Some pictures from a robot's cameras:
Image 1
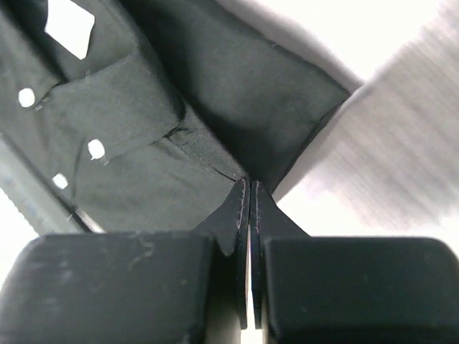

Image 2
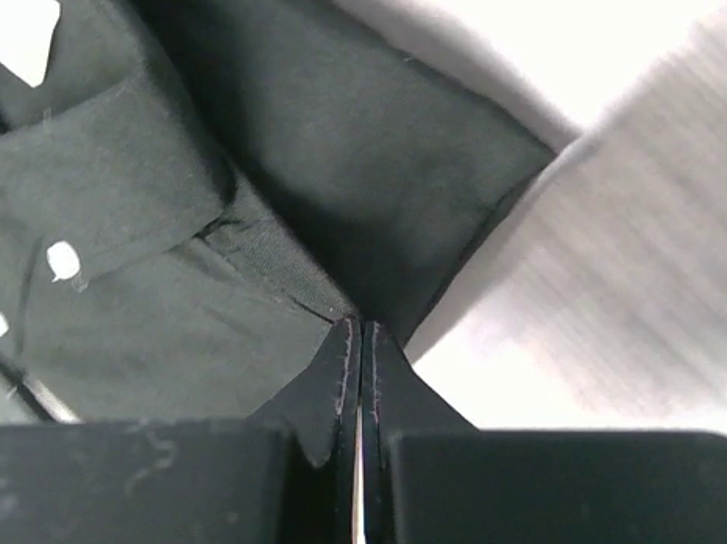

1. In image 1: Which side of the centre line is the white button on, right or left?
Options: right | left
left
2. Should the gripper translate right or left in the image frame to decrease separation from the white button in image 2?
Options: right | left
left
